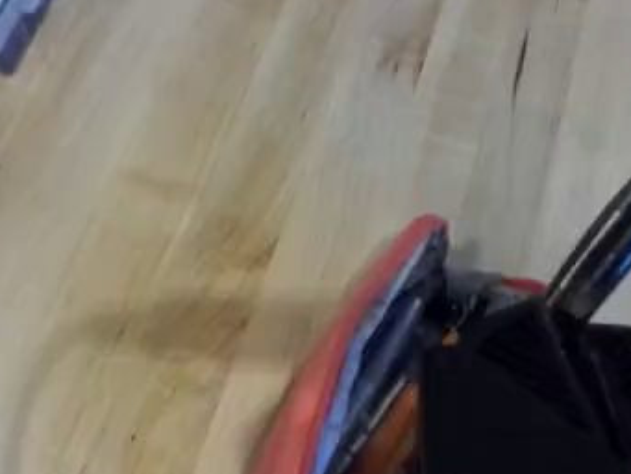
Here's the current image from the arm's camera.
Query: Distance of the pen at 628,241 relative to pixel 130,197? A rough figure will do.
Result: About 28 centimetres.
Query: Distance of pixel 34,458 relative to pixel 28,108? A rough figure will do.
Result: About 18 centimetres.
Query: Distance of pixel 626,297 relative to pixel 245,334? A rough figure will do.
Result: About 22 centimetres.
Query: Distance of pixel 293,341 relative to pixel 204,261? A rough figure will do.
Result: About 6 centimetres.
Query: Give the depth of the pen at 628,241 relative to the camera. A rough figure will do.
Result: It's about 15 centimetres away.
